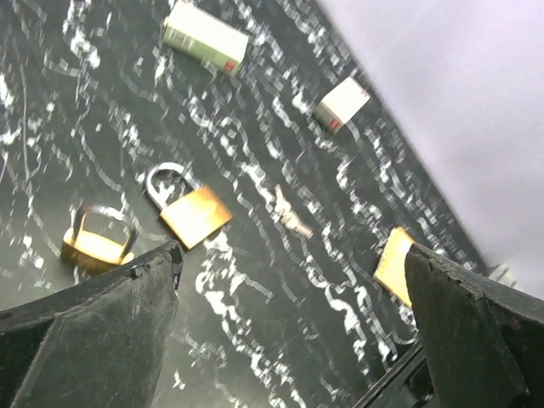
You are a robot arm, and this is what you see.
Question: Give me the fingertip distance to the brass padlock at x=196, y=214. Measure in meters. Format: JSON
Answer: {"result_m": 0.282}

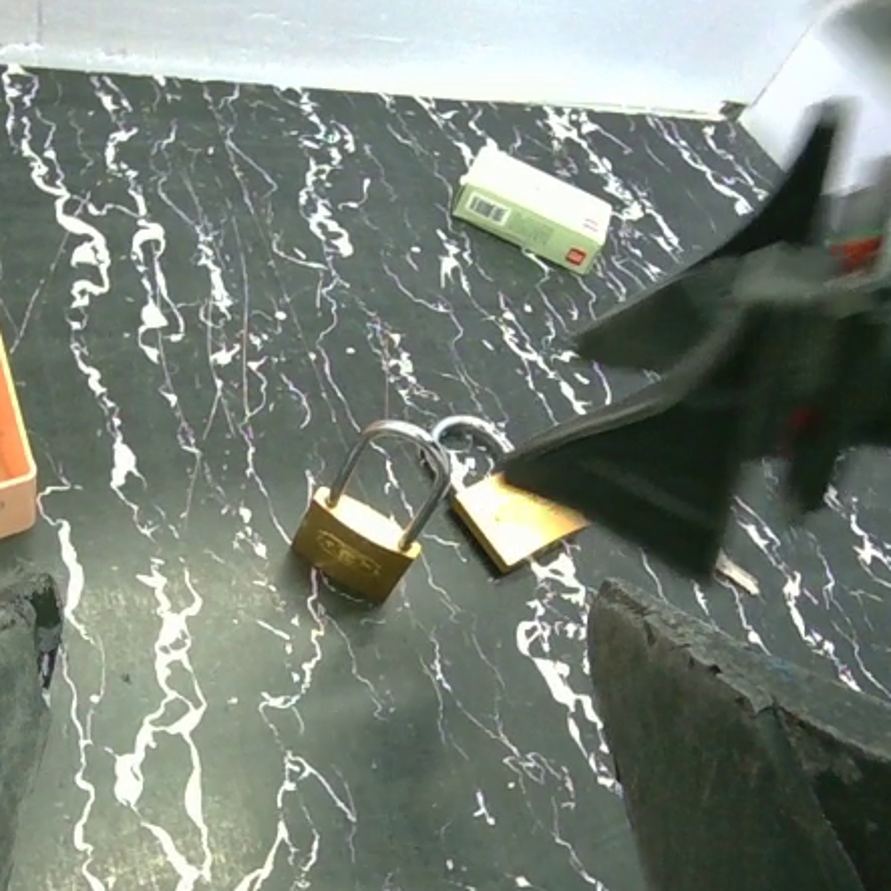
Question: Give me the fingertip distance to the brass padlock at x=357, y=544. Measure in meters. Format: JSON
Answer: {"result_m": 0.273}

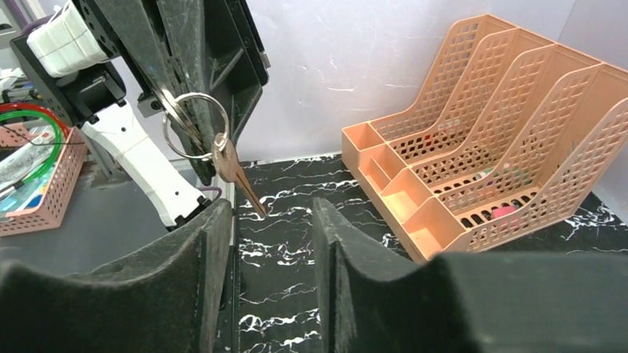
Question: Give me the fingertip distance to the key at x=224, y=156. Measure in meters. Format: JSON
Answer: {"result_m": 0.032}

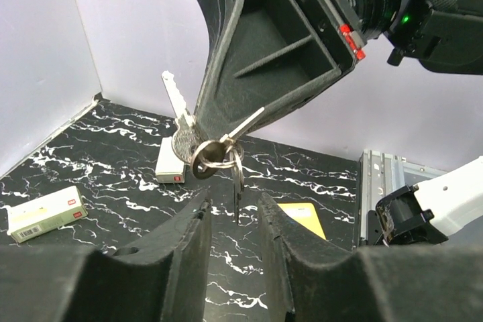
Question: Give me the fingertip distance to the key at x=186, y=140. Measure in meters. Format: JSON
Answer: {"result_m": 0.044}

